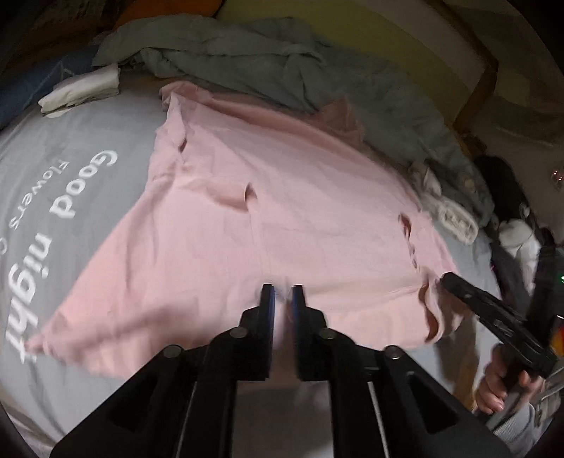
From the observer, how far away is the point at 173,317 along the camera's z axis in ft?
0.35

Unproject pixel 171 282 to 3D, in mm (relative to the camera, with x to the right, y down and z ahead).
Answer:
(-67, 29, 118)

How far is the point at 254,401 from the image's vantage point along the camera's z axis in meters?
0.10

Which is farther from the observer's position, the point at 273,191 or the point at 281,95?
the point at 281,95

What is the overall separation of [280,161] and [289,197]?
0.07 m

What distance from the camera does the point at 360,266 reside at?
19.4 centimetres

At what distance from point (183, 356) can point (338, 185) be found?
266mm

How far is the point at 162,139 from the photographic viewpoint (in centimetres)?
20.4

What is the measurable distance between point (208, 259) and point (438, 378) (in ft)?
0.81

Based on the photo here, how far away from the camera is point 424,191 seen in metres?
0.40

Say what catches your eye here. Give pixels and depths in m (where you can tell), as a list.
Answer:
- white cloth [81, 92]
- pink shirt [282, 197]: 0.217 m
- grey bed sheet [71, 246]

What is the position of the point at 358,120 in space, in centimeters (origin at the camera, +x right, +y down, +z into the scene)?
(19.2, -28.1, 45.3)

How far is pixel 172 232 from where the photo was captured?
142mm

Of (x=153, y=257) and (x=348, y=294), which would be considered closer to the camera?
(x=153, y=257)

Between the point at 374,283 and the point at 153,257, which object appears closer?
the point at 153,257

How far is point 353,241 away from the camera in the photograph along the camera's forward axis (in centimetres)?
21.6

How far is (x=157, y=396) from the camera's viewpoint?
4.1 cm

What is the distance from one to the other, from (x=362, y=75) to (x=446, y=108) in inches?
29.53
